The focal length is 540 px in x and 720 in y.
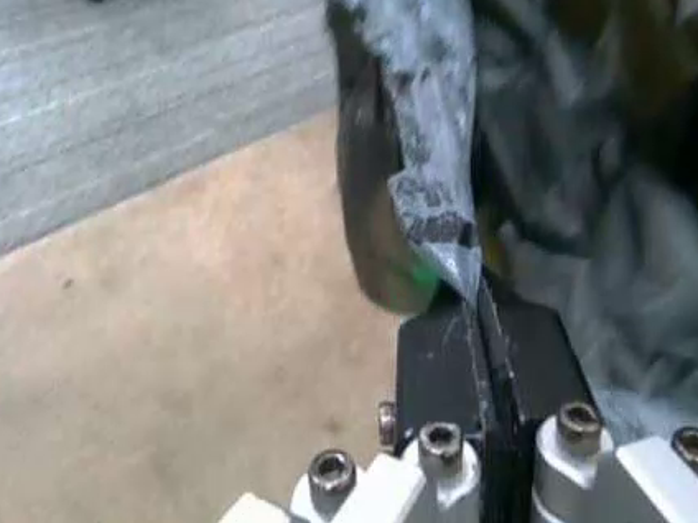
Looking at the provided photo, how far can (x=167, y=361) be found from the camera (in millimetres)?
660

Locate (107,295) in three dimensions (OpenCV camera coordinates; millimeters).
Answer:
(-295, 32, 691)

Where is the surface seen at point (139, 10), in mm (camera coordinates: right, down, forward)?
(-358, -322, 975)

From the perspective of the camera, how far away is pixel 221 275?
736 millimetres

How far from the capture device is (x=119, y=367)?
2.122ft

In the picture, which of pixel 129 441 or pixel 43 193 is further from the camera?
pixel 43 193

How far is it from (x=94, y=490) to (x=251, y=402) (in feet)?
0.568

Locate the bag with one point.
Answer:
(422,115)

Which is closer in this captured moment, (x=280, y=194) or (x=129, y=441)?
(x=129, y=441)

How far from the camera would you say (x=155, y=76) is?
2.972 feet

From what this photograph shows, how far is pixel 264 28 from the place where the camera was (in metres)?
1.018

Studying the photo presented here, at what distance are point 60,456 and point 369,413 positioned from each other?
0.337m

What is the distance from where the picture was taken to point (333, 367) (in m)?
0.697

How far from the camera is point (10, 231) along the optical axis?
0.718 m

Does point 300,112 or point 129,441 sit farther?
point 300,112

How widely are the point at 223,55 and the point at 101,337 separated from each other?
1.502 feet

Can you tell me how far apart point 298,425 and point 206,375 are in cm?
11.9

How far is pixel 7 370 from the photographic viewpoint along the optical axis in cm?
62.2
